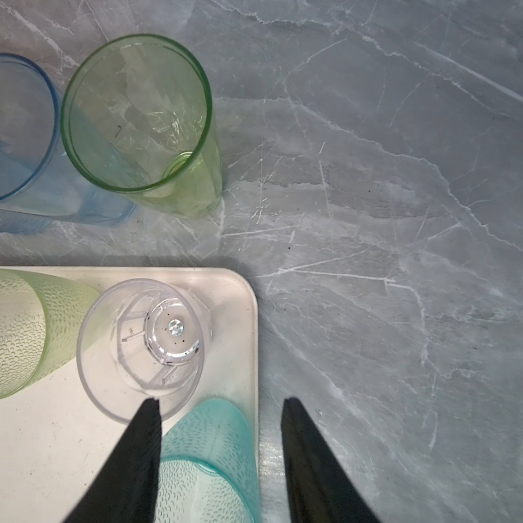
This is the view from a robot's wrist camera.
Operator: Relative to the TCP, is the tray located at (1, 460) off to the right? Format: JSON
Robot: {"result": false}
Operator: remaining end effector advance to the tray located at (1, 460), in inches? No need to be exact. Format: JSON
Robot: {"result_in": 4}
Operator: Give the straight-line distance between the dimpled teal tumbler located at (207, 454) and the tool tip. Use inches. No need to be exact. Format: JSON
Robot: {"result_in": 4}
